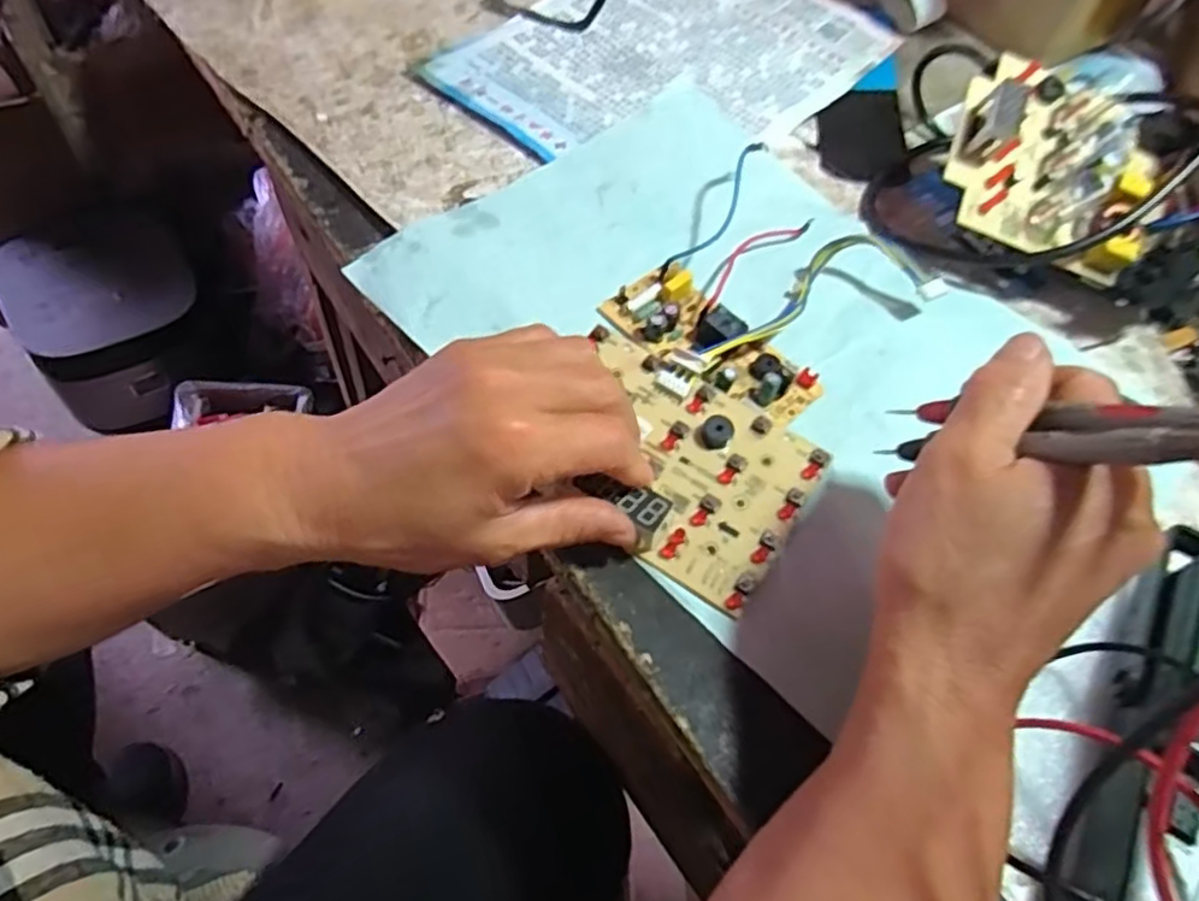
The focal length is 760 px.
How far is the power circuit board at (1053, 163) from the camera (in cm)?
40.1
